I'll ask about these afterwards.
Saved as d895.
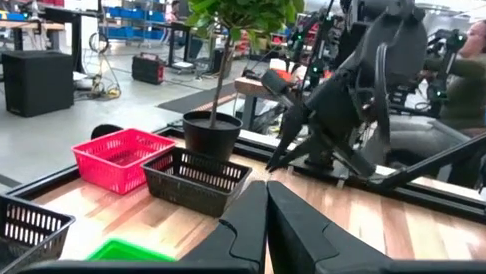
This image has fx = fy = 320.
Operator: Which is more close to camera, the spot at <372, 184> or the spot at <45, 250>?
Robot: The spot at <45, 250>.
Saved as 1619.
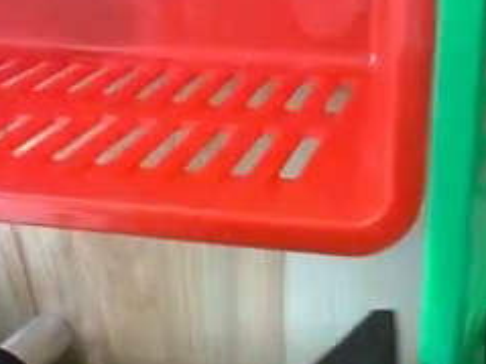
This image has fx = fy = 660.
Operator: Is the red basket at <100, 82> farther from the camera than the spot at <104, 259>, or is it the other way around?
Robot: The spot at <104, 259>.
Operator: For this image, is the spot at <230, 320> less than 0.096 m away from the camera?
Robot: No.
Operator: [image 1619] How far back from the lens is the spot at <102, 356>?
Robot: 0.191 m.
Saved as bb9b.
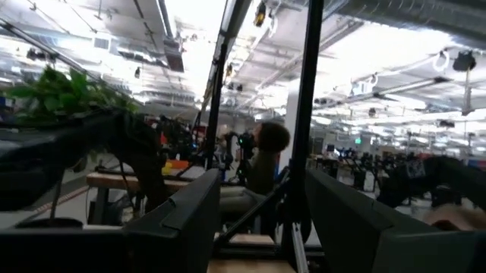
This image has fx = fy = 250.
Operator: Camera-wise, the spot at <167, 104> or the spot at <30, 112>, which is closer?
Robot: The spot at <30, 112>.
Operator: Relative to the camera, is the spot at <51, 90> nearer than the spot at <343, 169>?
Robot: Yes.
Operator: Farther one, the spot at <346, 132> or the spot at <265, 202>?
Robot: The spot at <346, 132>.
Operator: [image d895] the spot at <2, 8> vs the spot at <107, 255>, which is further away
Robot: The spot at <2, 8>.
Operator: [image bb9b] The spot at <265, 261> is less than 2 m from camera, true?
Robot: Yes.
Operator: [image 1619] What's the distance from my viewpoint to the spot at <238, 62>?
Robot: 0.148 m.
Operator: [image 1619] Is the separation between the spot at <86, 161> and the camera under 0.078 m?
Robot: No.
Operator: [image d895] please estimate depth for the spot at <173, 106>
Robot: 3.982 m.
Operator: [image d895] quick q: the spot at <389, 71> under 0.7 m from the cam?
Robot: Yes.
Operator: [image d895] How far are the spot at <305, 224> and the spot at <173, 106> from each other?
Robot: 4.024 m.
